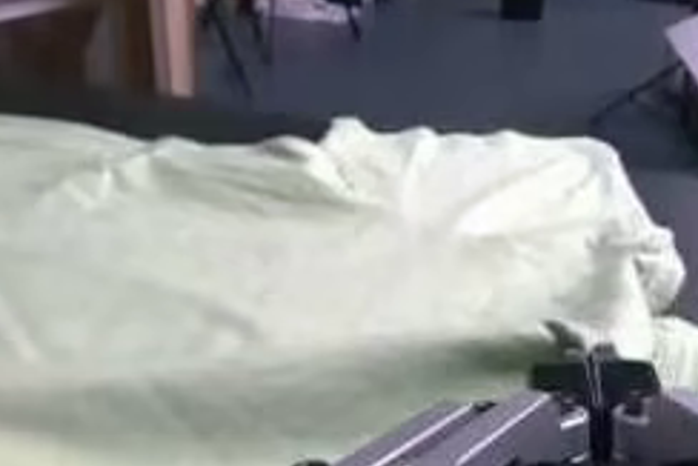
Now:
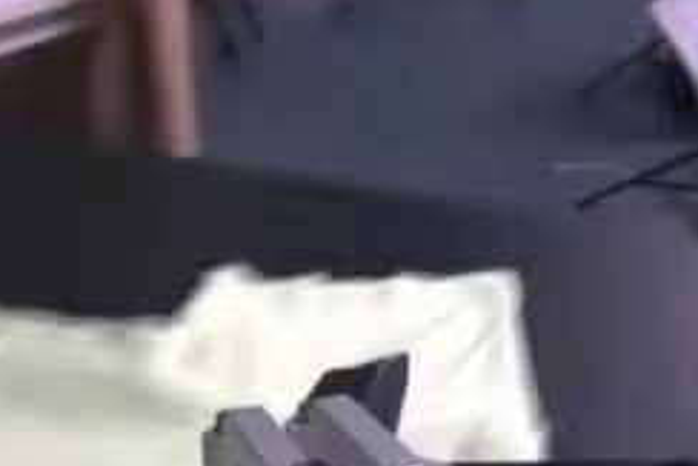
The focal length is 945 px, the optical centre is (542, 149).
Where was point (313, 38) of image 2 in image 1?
[323, 61]
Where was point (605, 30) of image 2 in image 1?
[615, 62]
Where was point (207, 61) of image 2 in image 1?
[213, 83]
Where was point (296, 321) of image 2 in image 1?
[282, 246]
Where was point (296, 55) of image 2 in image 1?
[303, 80]
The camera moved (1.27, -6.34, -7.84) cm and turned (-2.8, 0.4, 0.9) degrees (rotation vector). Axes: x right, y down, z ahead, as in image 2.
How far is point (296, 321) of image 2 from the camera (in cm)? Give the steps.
Match in image 1: (282, 246)
Lens distortion: small
Without the rotation = (282, 246) rotated by (2.8, -0.4, -0.9) degrees = (277, 204)
Disparity in y = 204 - 321 = -117 px
Pixels from centre = 204 - 149 = 55 px
Depth = (focal length * move down - pixels from centre * move ahead) / disparity = (945 * (-6.34) - 55 * (-7.84)) / (-117) = (-5991.3 - (-431.2)) / (-117) = -5560.1 / (-117) = 47.5 cm
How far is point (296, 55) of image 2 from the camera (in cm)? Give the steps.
Match in image 1: (303, 80)
Lens distortion: small
Without the rotation = (303, 80) rotated by (2.8, -0.4, -0.9) degrees = (293, 37)
Disparity in y = 37 - 55 = -18 px
Pixels from centre = 37 - 149 = -112 px
Depth = (focal length * move down - pixels from centre * move ahead) / disparity = (945 * (-6.34) - (-112) * (-7.84)) / (-18) = (-5991.3 - 878.08) / (-18) = -6869.38 / (-18) = 381.6 cm
